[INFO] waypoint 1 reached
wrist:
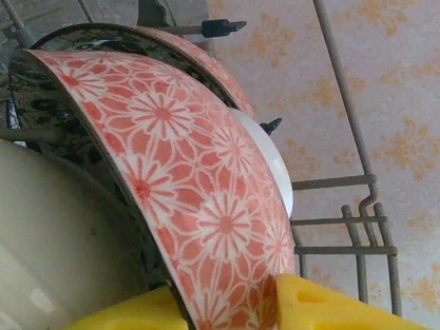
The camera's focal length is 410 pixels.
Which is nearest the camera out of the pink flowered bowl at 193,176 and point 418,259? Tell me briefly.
That's the pink flowered bowl at 193,176.
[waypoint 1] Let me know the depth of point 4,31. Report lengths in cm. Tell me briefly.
Its depth is about 22.9 cm.
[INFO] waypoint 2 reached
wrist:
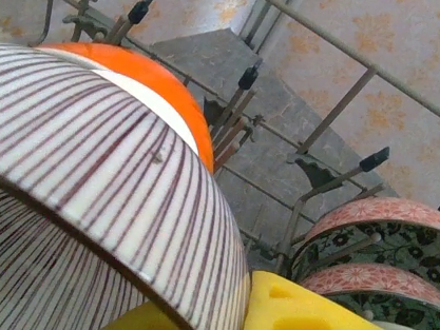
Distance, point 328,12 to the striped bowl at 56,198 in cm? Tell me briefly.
About 51.2 cm, straight-line.
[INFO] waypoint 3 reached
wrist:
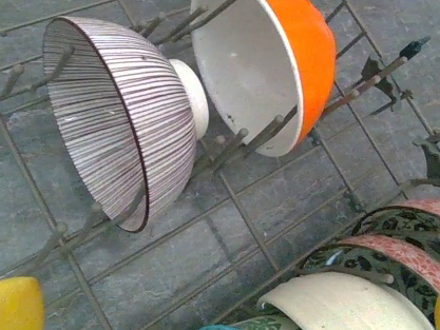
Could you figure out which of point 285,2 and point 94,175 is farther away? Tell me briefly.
That would be point 94,175.
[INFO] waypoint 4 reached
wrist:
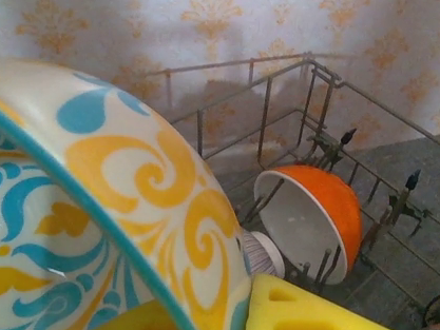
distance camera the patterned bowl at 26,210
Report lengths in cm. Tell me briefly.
I'd estimate 13.4 cm.
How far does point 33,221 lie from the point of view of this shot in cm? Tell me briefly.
I'd estimate 13.6 cm.
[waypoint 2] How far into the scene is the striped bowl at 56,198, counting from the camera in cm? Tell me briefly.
Close to 4.8 cm.
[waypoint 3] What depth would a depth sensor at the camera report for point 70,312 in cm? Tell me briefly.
Its depth is about 27.1 cm.
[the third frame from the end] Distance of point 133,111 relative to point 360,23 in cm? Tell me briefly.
I'd say 47.1 cm.
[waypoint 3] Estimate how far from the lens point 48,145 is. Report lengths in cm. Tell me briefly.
The camera is 29.6 cm from point 48,145.
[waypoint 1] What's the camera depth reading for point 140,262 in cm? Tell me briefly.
It's 10.1 cm away.
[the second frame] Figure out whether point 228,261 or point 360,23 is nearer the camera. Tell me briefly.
It looks like point 228,261 is nearer.
